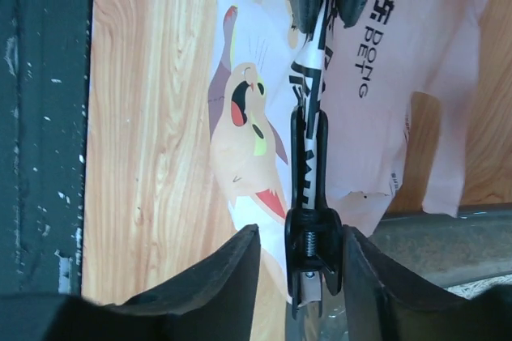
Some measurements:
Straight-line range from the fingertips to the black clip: 1.5 cm.
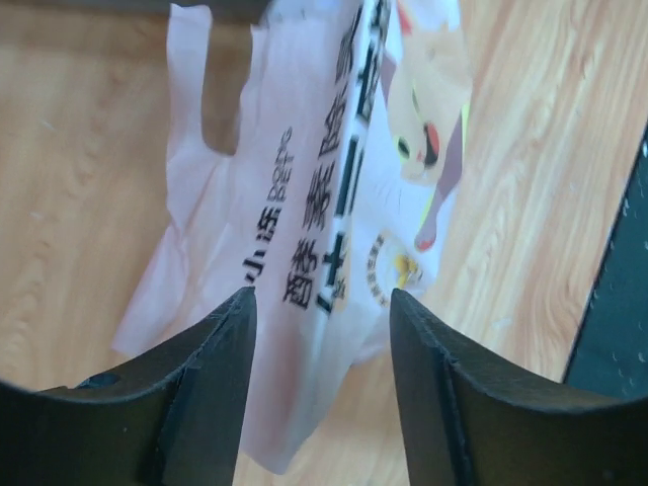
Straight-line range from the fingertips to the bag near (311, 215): 2.9 cm.
